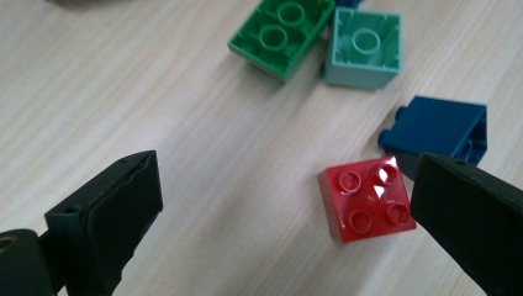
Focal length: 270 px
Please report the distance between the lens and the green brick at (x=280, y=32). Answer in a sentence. The picture puts the green brick at (x=280, y=32) at a depth of 5.1 inches.
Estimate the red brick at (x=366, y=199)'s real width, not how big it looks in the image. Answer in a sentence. The width of the red brick at (x=366, y=199) is 1.4 inches.
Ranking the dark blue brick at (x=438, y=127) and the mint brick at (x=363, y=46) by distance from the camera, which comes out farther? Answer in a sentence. Between the dark blue brick at (x=438, y=127) and the mint brick at (x=363, y=46), the more distant from the lens is the mint brick.
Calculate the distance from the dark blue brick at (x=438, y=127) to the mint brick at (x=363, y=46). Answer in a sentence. The distance from the dark blue brick at (x=438, y=127) to the mint brick at (x=363, y=46) is 2.1 inches.
